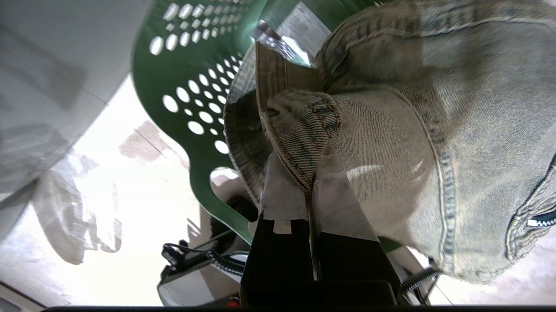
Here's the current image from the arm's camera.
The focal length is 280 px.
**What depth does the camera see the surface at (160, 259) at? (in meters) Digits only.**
0.875

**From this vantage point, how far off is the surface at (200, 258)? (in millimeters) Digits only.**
584

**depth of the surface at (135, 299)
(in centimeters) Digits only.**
105.7

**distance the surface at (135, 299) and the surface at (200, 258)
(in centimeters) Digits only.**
68.8

